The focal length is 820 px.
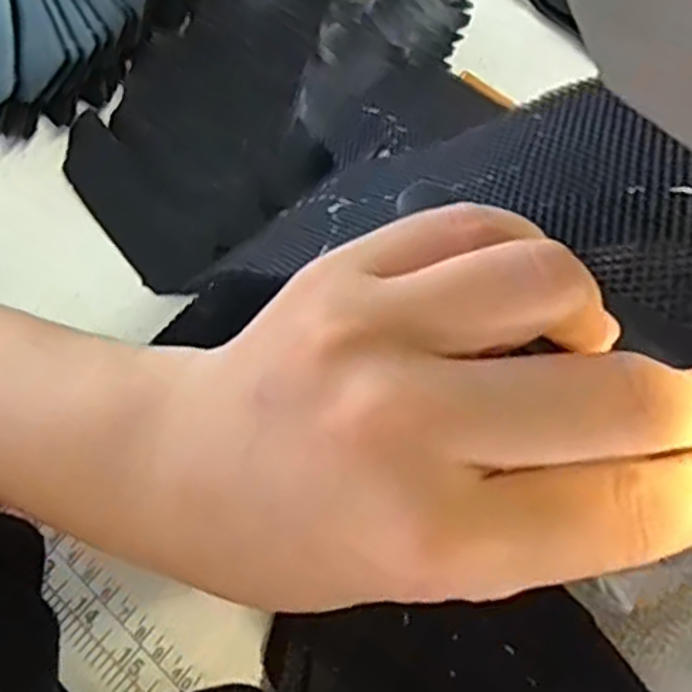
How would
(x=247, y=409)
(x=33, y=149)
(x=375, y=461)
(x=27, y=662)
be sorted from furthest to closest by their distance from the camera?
(x=33, y=149)
(x=27, y=662)
(x=247, y=409)
(x=375, y=461)

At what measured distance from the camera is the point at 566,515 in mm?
150

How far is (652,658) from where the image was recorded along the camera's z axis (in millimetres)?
343

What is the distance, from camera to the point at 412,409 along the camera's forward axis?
0.474ft

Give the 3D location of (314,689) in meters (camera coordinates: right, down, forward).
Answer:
(-0.014, 0.120, 0.315)

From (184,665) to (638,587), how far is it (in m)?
0.18

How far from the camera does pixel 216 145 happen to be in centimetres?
38.8

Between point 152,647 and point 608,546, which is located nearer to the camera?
point 608,546

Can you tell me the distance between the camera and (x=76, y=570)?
331 millimetres

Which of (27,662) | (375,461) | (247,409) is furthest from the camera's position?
(27,662)

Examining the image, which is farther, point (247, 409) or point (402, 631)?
point (402, 631)

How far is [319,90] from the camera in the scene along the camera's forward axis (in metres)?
0.39

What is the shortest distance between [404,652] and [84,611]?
0.12 m

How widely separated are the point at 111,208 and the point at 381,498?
0.28 meters

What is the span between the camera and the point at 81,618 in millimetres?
325

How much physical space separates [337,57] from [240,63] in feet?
0.17

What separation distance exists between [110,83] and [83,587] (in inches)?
9.41

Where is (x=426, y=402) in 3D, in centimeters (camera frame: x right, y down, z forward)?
(1.3, 0.9, 14.5)

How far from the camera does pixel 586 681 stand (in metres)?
0.33

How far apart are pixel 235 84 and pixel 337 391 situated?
295 mm

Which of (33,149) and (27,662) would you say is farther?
(33,149)

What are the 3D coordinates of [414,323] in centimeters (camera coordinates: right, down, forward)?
(1.2, -0.5, 15.0)

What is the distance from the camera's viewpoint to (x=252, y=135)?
392mm
